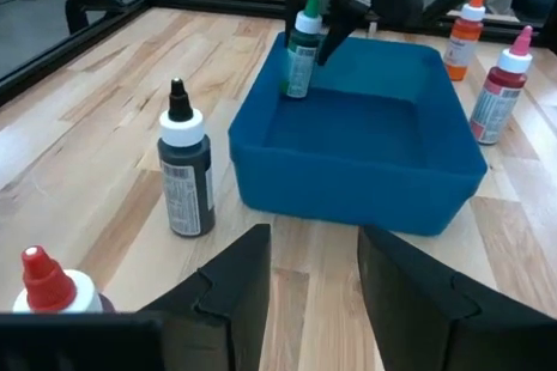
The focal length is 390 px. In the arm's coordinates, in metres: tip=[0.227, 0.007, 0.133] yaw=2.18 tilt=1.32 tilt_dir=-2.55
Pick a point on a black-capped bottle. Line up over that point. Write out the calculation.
Black-capped bottle: pixel (186, 171)
Spot straight below the gripper: below the image
Error right in the image: about -0.069 m
Error up in the image: about 0.132 m
Image right, in the arm's axes = (cos(yaw), sin(yaw)) = (cos(2.18), sin(2.18)) = (-0.572, 0.820)
Image up, in the arm's axes = (-sin(yaw), cos(yaw)) = (-0.820, -0.572)
Move = error right * image right + error up * image up = -0.069 * (-0.572, 0.820) + 0.132 * (-0.820, -0.572) = (-0.069, -0.132) m
Target = tip + move = (0.227, 0.007) + (-0.069, -0.132) = (0.158, -0.125) m
Length of the move = sqrt((-0.069)^2 + (-0.132)^2) = 0.149 m
Lined up to begin with (within 0.02 m)? 0.149 >= 0.02, so no
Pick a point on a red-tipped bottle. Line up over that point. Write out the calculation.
Red-tipped bottle: pixel (47, 285)
Spot straight below the gripper: below the image
Error right in the image: about -0.086 m
Error up in the image: about 0.005 m
Image right, in the arm's axes = (cos(yaw), sin(yaw)) = (cos(2.18), sin(2.18)) = (-0.572, 0.820)
Image up, in the arm's axes = (-sin(yaw), cos(yaw)) = (-0.820, -0.572)
Move = error right * image right + error up * image up = -0.086 * (-0.572, 0.820) + 0.005 * (-0.820, -0.572) = (0.045, -0.073) m
Target = tip + move = (0.227, 0.007) + (0.045, -0.073) = (0.272, -0.066) m
Length of the move = sqrt(0.045^2 + (-0.073)^2) = 0.086 m
Lined up to begin with (within 0.02 m)? 0.086 >= 0.02, so no
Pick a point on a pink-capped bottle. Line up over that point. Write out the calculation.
Pink-capped bottle: pixel (500, 85)
Spot straight below the gripper: below the image
Error right in the image: about 0.207 m
Error up in the image: about 0.282 m
Image right, in the arm's axes = (cos(yaw), sin(yaw)) = (cos(2.18), sin(2.18)) = (-0.572, 0.820)
Image up, in the arm's axes = (-sin(yaw), cos(yaw)) = (-0.820, -0.572)
Move = error right * image right + error up * image up = 0.207 * (-0.572, 0.820) + 0.282 * (-0.820, -0.572) = (-0.350, 0.008) m
Target = tip + move = (0.227, 0.007) + (-0.350, 0.008) = (-0.123, 0.015) m
Length of the move = sqrt((-0.350)^2 + 0.008^2) = 0.350 m
Lined up to begin with (within 0.02 m)? 0.350 >= 0.02, so no
